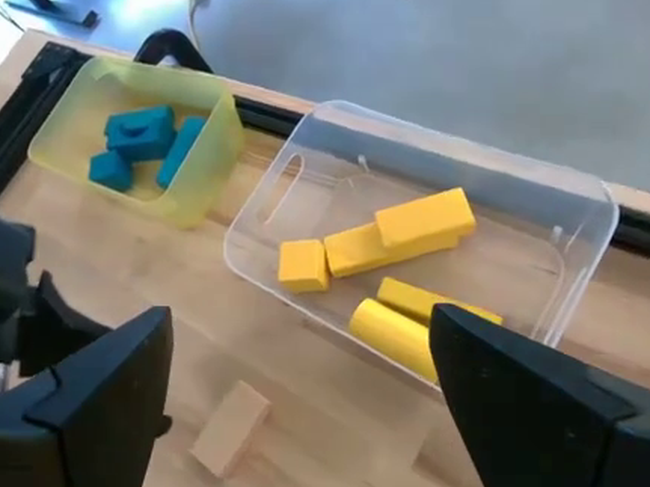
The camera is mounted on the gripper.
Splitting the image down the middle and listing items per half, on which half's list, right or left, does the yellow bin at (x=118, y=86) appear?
left

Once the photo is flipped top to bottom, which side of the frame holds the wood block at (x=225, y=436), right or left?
left

